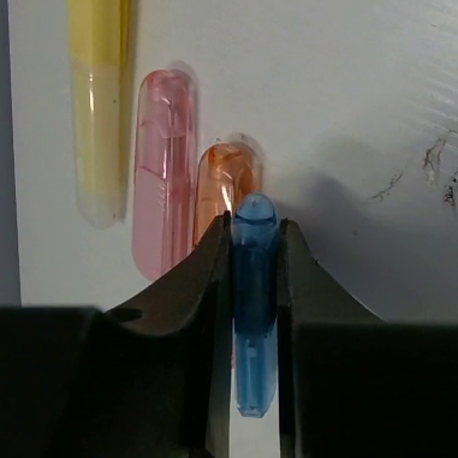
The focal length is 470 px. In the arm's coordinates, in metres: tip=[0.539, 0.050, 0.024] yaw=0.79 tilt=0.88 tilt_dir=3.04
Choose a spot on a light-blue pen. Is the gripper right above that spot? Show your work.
Light-blue pen: pixel (254, 220)
Going straight down, the gripper lands at: (279, 221)
Error right in the picture ≈ 0.015 m (as if seen from straight overhead; perspective puts the point's pixel left of the landing spot)
Error up in the picture ≈ 0.012 m
Picture right, in the arm's axes = (cos(yaw), sin(yaw)) = (cos(0.79), sin(0.79)) = (0.704, 0.710)
Picture up, in the arm's axes = (-sin(yaw), cos(yaw)) = (-0.710, 0.704)
Move = error right × picture right + error up × picture up = 0.015 × (0.704, 0.710) + 0.012 × (-0.710, 0.704) = (0.002, 0.019) m
Goal = tip + move = (0.539, 0.050) + (0.002, 0.019) = (0.541, 0.069) m
Length of the move = √(0.002² + 0.019²) = 0.019 m
Lined up (within 0.02 m)? 0.019 < 0.02, so yes
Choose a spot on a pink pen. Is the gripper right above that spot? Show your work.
Pink pen: pixel (164, 180)
Going straight down, the gripper lands at: (279, 221)
Error right in the picture ≈ -0.046 m
Error up in the picture ≈ 0.008 m
Picture right, in the arm's axes = (cos(yaw), sin(yaw)) = (cos(0.79), sin(0.79)) = (0.704, 0.710)
Picture up, in the arm's axes = (-sin(yaw), cos(yaw)) = (-0.710, 0.704)
Move = error right × picture right + error up × picture up = -0.046 × (0.704, 0.710) + 0.008 × (-0.710, 0.704) = (-0.038, -0.027) m
Goal = tip + move = (0.539, 0.050) + (-0.038, -0.027) = (0.501, 0.023) m
Length of the move = √((-0.038)² + (-0.027)²) = 0.047 m
Lined up (within 0.02 m)? 0.047 ≥ 0.02, so no
